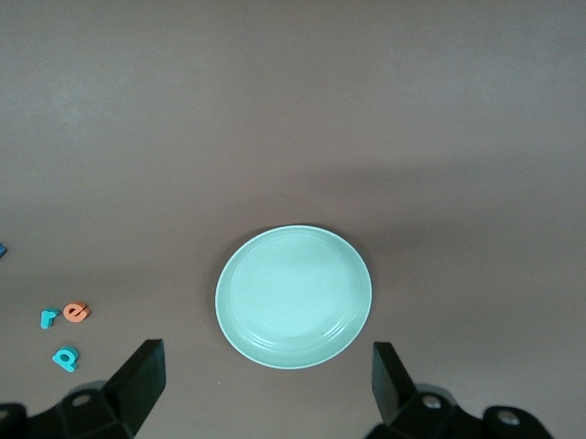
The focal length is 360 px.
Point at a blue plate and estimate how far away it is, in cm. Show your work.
Location: (294, 293)
Edge pixels: (239, 351), (347, 243)
Size in the image = √((347 − 239)² + (351 − 243)²) = 153 px
Real size ≈ 19.9 cm
Distance = focal length × real size ÷ size in the image = 360 × 19.9 ÷ 153 = 46.8 cm
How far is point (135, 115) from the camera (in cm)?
39.4
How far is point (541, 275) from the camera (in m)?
0.502
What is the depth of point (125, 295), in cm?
44.7
